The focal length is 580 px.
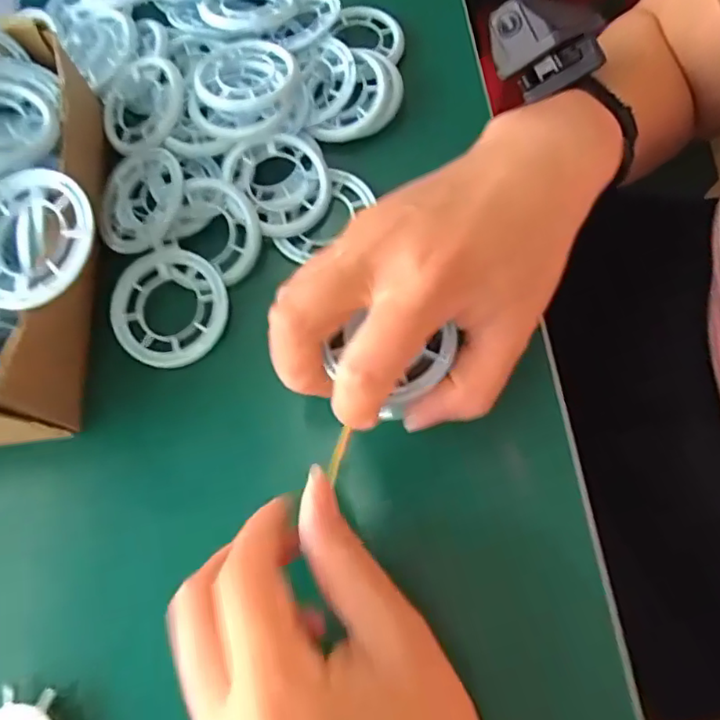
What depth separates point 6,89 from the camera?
250 mm

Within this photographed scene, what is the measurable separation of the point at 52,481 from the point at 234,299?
4.59 inches

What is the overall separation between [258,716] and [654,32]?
0.372 meters

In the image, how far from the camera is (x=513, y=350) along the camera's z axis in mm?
232

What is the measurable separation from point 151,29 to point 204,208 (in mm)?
128

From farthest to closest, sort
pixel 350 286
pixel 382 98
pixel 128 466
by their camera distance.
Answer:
pixel 382 98 > pixel 128 466 > pixel 350 286

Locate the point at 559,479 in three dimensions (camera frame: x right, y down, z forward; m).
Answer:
(0.111, 0.064, 0.340)

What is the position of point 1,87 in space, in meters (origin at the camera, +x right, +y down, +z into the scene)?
(-0.166, -0.126, 0.250)

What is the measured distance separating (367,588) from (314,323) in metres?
0.091

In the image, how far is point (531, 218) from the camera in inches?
8.74

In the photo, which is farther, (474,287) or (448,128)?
(448,128)

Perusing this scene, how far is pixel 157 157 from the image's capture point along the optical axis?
29.2 centimetres

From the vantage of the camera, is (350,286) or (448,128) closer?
(350,286)

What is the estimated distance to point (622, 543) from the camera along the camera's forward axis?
1.246 ft

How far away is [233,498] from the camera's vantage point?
0.924ft

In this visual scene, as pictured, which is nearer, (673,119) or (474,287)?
(474,287)

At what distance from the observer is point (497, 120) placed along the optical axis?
0.255 m

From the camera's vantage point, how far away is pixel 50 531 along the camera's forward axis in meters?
0.265

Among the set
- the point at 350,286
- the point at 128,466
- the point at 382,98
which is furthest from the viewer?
the point at 382,98

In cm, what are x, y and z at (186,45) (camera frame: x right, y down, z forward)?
(-10.1, -18.3, 31.4)

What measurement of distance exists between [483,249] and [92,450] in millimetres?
198

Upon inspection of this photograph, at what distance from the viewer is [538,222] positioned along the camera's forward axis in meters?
0.224

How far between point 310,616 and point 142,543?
0.085 meters
